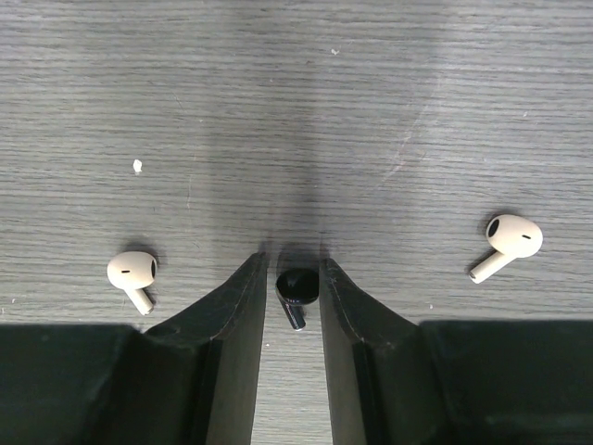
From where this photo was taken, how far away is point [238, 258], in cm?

15.0

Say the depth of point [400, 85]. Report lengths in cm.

12.2

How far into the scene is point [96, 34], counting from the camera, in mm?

117

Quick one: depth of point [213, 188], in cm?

13.8

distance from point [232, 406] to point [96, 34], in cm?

12.0

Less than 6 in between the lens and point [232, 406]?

Yes

